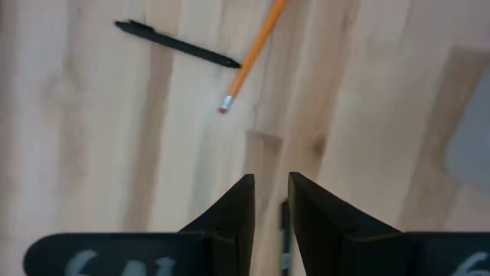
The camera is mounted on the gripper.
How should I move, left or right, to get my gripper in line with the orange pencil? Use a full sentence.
Relative to my fingers, the orange pencil is on my left.
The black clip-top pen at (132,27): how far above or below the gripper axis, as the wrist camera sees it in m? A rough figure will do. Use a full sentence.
Relative to where the jaws point in the wrist view, the black clip-top pen at (132,27) is 0.08 metres up.
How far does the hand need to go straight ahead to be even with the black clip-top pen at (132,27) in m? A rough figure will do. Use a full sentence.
The forward distance from the fingertips along the gripper's pointing direction to the black clip-top pen at (132,27) is 0.19 metres.
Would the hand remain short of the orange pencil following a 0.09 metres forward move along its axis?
Yes.
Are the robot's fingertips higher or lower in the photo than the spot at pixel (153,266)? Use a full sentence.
In the photo, the robot's fingertips appear higher than the spot at pixel (153,266).
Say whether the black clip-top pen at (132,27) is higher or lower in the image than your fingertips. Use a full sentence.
In the image, the black clip-top pen at (132,27) appears higher than the fingertips.
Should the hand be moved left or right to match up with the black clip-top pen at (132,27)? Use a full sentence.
Relative to my fingers, the black clip-top pen at (132,27) is on my left.
